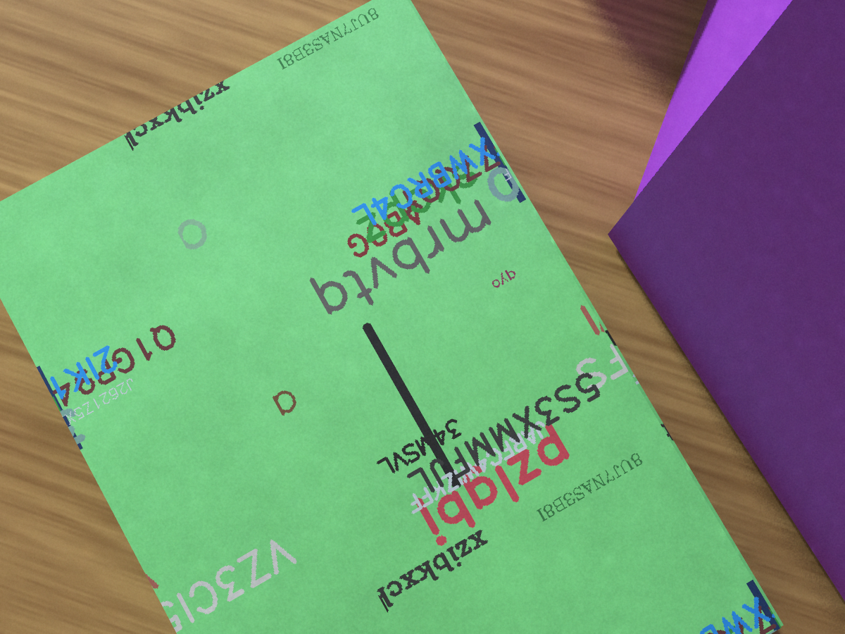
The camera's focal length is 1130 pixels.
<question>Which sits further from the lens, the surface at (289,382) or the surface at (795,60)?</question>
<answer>the surface at (289,382)</answer>
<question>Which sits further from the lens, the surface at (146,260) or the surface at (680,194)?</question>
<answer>the surface at (146,260)</answer>
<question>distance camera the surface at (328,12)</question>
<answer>32.2 cm</answer>
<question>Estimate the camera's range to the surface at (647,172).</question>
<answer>30.6 cm</answer>
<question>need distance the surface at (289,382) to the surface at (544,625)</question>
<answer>9.0 cm</answer>
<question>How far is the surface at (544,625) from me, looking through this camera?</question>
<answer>28.8 cm</answer>
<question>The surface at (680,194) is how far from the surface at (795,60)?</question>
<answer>7.6 cm</answer>
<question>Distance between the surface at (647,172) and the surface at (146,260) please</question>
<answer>13.6 cm</answer>
